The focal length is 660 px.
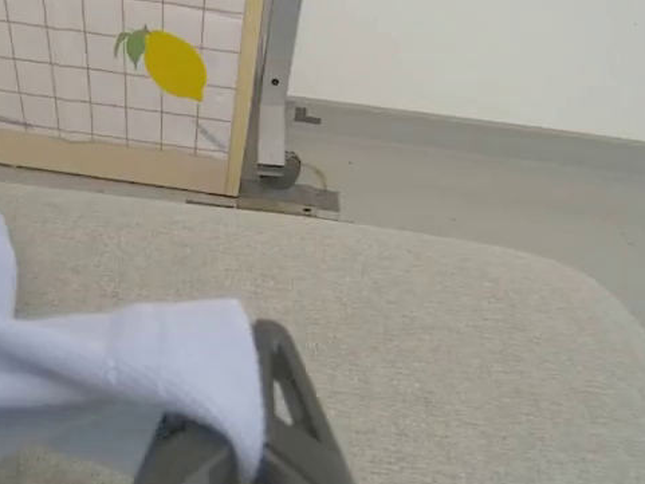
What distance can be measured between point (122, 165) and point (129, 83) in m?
0.125

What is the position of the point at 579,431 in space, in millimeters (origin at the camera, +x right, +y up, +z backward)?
(123, -92, -338)

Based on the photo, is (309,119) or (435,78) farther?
(309,119)

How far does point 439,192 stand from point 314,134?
0.708ft

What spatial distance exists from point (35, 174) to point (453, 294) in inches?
26.79

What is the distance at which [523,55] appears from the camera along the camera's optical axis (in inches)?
37.86

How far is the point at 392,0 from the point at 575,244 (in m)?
0.422

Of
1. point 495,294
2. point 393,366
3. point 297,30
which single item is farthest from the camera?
point 297,30

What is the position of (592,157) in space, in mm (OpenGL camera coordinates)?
(419, 133, -1130)

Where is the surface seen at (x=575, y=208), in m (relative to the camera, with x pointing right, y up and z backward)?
(0.368, 0.049, -1.051)

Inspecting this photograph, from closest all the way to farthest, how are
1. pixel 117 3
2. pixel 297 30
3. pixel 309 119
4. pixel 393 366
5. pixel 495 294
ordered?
pixel 393 366
pixel 495 294
pixel 117 3
pixel 297 30
pixel 309 119

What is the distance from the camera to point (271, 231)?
15.43 inches

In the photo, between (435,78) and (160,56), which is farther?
(435,78)

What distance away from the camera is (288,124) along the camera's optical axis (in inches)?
42.64

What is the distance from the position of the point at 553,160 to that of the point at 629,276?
9.89 inches

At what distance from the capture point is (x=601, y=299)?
422 millimetres

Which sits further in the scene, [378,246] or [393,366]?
[378,246]

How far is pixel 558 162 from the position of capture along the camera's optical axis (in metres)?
1.134

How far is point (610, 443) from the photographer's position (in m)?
0.337

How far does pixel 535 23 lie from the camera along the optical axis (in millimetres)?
930

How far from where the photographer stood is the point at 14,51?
75.1 cm

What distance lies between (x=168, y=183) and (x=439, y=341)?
60.5 cm

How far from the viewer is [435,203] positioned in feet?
3.280
